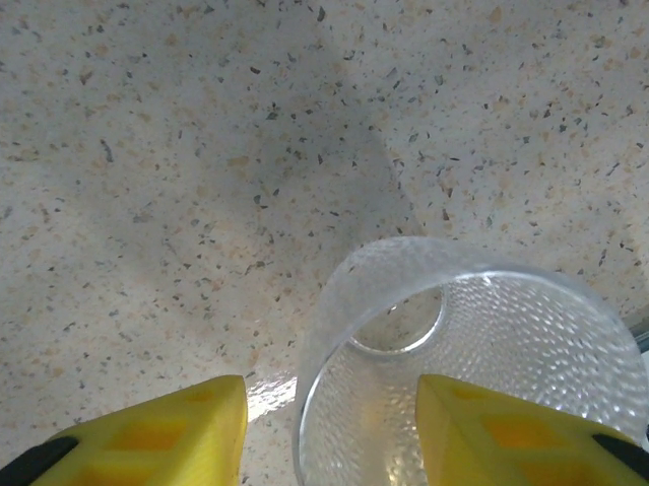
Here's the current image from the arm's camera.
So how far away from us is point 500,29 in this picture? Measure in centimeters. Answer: Approximately 13.7 cm.
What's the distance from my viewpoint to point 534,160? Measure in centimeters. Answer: Approximately 14.7 cm.
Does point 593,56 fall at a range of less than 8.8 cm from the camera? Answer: No.
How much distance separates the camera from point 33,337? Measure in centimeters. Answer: Approximately 15.0 cm.
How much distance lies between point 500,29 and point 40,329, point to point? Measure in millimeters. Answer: Approximately 200 mm.
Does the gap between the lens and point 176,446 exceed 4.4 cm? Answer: Yes.
